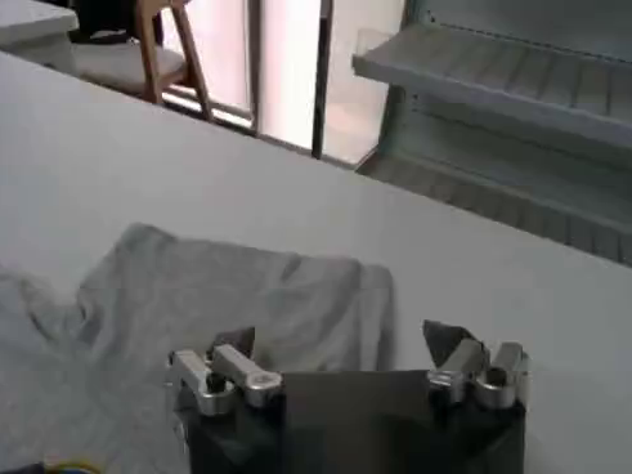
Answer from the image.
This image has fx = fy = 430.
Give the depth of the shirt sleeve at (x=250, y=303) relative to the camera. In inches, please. Approximately 9.9 in
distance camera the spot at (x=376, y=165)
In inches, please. Approximately 49.3 in
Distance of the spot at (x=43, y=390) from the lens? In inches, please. Approximately 7.9 in
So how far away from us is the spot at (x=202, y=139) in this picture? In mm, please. Approximately 409 mm
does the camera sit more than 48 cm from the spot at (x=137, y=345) No
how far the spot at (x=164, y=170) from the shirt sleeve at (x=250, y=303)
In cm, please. Approximately 16.9 cm
